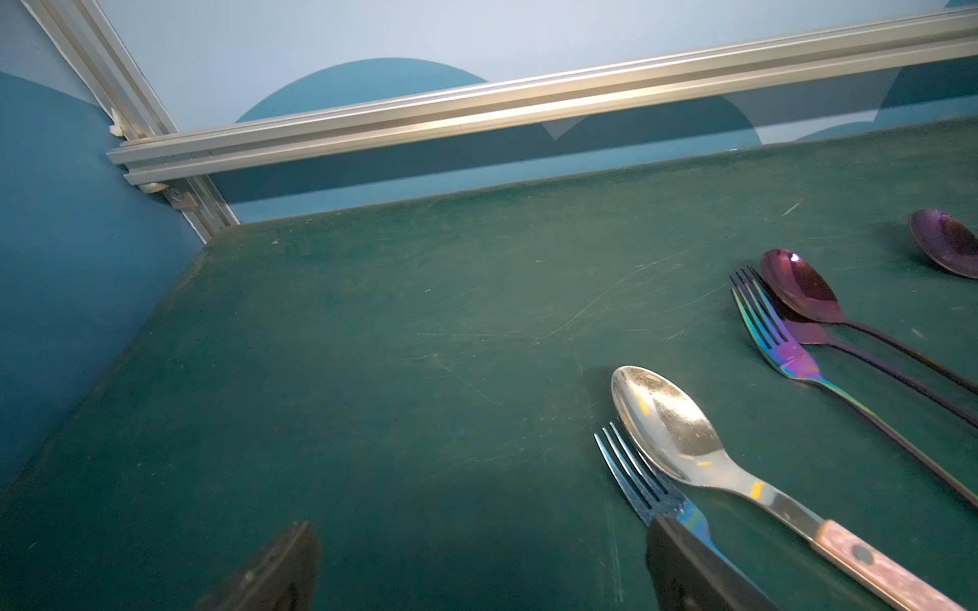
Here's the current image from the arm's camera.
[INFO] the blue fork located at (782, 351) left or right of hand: right
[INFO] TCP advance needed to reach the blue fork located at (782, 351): 11.0 cm
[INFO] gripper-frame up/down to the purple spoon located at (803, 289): 0.9 cm up
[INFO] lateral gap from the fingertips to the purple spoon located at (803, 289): 20.4 cm to the right
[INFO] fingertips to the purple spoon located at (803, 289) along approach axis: 14.2 cm
